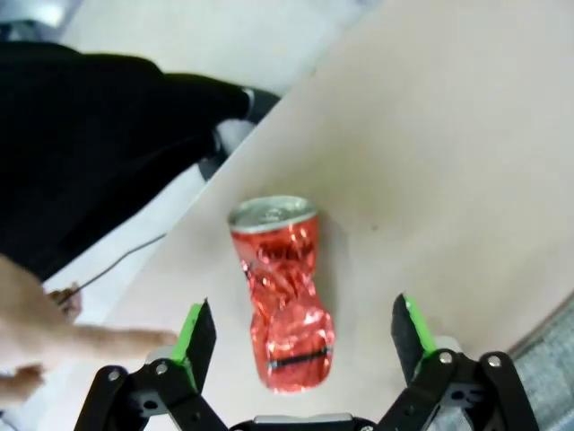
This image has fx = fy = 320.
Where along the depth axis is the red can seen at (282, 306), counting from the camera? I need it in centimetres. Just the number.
18.3
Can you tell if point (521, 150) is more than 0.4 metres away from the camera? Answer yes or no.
No
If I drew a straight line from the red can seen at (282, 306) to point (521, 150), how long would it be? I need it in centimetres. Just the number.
18.1
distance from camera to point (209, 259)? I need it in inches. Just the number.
9.1
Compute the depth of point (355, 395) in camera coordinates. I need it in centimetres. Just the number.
25.3
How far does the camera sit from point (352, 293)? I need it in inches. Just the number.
8.7
